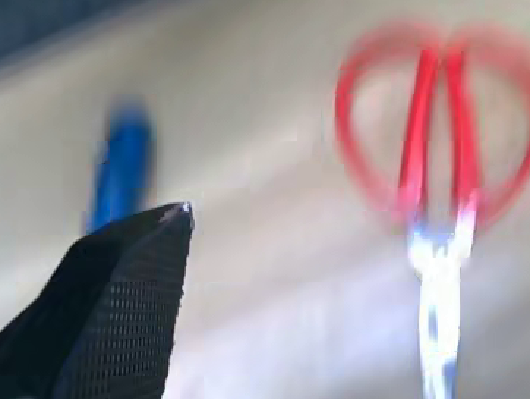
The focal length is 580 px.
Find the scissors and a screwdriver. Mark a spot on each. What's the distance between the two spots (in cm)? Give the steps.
Scissors: at (466, 144), depth ≈ 24.6 cm
Screwdriver: at (122, 165), depth ≈ 24.7 cm
Gap in the image plane ≈ 14.7 cm
Depth gap = 24.7 − 24.6 = 0.1 cm
Total distance = √(gap in the image plane² + depth gap²) = √(14.7² + 0.1²) = 14.7 cm
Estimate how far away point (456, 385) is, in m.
0.210
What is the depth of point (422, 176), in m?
0.242
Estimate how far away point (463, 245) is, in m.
0.229
